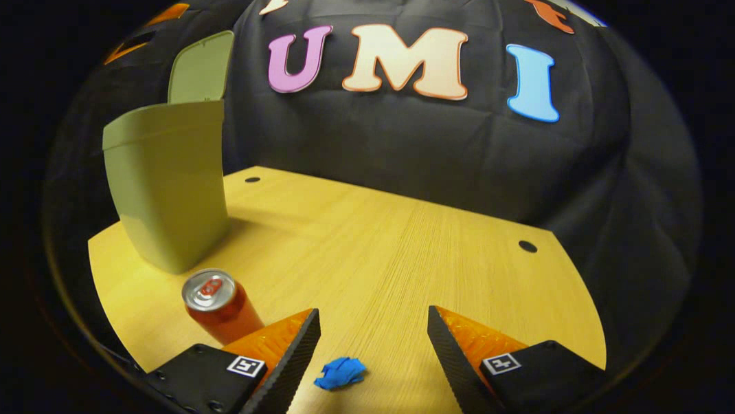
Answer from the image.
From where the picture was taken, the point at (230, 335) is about 0.14 metres away.
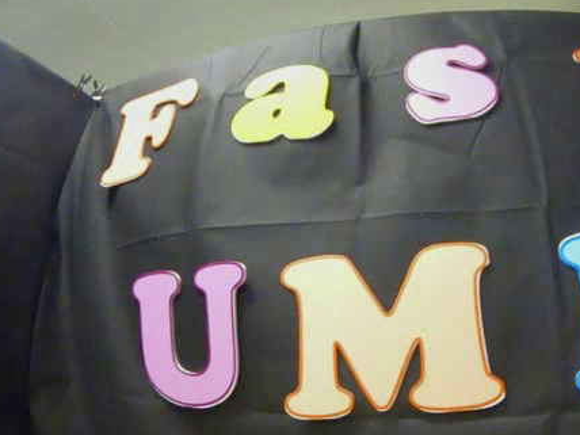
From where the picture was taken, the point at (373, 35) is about 1.01 metres away.
